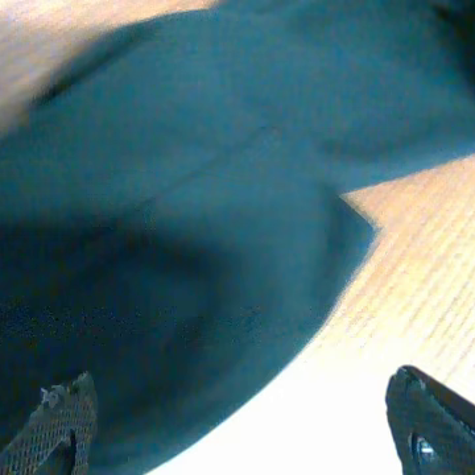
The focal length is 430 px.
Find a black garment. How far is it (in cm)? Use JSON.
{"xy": [132, 251], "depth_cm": 17.6}
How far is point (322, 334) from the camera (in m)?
0.185
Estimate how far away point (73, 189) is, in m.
0.177
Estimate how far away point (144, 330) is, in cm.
16.9
